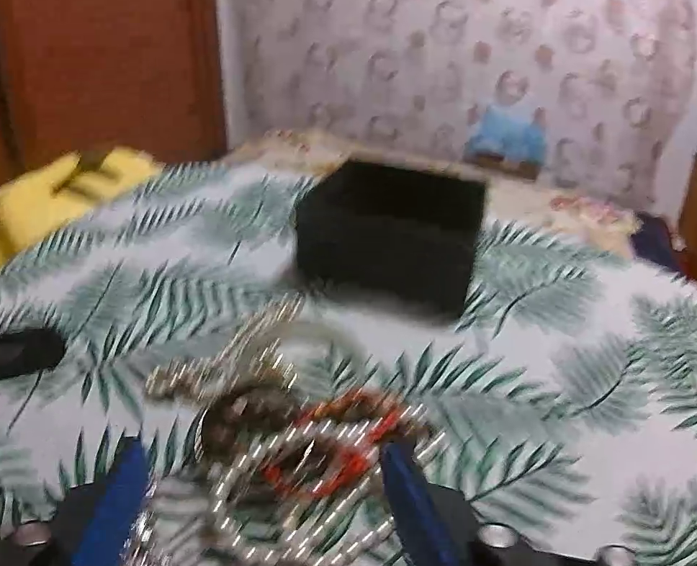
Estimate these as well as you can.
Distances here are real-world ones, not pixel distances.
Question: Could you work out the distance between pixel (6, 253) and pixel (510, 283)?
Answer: 68.2 centimetres.

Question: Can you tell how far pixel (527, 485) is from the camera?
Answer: 18.9 centimetres.

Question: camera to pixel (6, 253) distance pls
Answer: 53.8 centimetres.

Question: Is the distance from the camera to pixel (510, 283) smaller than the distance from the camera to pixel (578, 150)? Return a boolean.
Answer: True

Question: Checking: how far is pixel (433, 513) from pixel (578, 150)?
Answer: 222.6 centimetres.

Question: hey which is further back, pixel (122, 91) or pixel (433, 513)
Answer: Pixel (122, 91).

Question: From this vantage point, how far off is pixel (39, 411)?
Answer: 20.3 centimetres.

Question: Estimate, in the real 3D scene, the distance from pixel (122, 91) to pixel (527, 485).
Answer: 121.8 centimetres.

